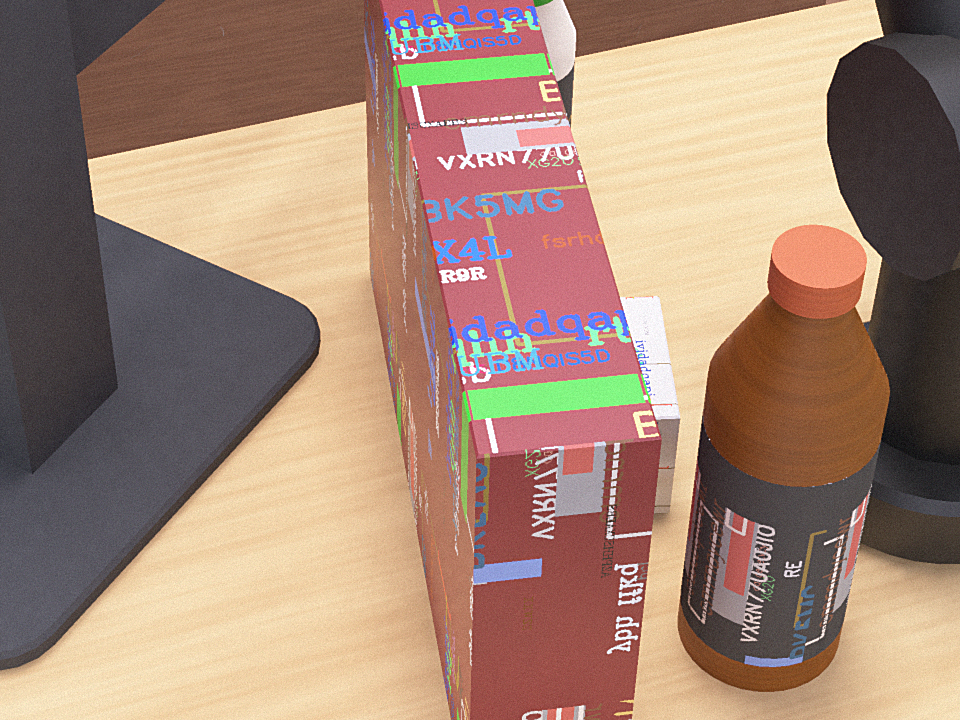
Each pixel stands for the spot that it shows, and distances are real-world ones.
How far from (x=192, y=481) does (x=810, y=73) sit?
38.5 centimetres

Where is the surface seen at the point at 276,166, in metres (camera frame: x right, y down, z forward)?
(-0.092, -0.088, 1.033)

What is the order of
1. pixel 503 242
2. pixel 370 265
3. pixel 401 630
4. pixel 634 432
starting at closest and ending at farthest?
pixel 634 432, pixel 503 242, pixel 401 630, pixel 370 265

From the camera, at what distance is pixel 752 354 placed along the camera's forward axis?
29.00 inches

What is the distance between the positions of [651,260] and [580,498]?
326 millimetres

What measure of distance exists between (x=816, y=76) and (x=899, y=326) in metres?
0.285

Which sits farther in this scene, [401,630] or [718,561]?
[401,630]

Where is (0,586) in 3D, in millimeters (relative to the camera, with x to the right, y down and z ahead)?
(-177, 84, 843)

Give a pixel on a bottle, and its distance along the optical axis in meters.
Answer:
(784, 471), 0.745 meters

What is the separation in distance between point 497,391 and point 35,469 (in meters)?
0.273

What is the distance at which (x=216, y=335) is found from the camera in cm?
94.0

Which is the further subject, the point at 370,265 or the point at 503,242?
the point at 370,265

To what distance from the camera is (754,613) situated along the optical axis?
0.797 metres

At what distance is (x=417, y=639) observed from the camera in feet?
2.762

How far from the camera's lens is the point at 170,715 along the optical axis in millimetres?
816

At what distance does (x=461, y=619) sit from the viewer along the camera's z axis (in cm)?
74.6

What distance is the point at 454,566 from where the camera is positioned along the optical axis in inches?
29.60

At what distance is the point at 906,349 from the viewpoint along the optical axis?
0.833 meters
